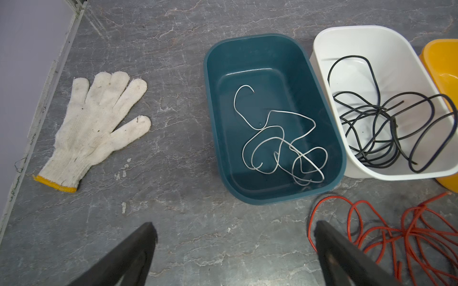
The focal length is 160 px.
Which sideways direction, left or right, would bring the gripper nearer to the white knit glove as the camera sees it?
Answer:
left
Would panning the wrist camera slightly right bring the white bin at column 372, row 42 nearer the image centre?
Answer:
yes
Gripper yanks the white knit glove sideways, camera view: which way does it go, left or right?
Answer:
right
